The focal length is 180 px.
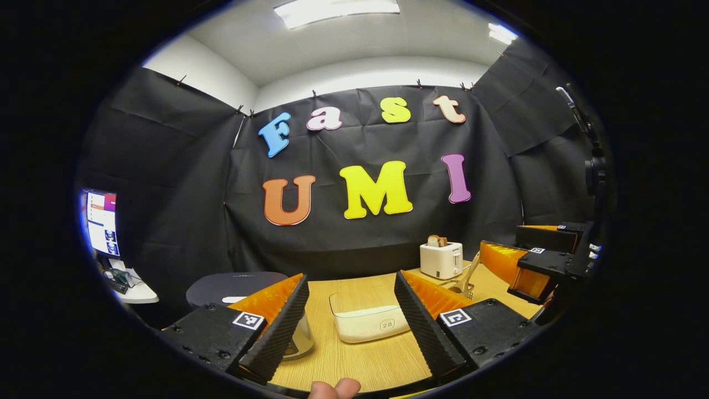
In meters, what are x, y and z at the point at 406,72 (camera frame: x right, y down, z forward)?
(0.487, -1.340, 1.150)

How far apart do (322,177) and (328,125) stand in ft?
1.22

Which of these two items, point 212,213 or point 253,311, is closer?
point 253,311

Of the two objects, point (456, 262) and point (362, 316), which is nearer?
point (362, 316)

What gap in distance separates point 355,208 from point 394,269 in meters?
0.39

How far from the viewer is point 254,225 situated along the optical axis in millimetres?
834

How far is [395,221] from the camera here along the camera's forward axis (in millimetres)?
801

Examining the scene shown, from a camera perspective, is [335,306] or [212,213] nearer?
[335,306]

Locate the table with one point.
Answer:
[354, 363]

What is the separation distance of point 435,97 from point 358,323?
131.9 cm

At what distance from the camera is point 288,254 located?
2.629ft

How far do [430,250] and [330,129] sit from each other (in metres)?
0.88

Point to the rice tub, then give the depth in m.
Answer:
[370, 321], 0.276 m

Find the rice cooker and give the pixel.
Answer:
(237,285)

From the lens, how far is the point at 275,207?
0.86 m

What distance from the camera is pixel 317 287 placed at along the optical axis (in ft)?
2.24

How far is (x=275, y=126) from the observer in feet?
3.26

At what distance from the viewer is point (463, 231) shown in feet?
2.51

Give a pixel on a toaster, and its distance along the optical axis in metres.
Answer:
(441, 260), 0.591 metres

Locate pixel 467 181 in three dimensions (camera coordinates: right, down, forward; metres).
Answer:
(0.594, -0.118, 0.777)

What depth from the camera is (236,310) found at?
7.0cm
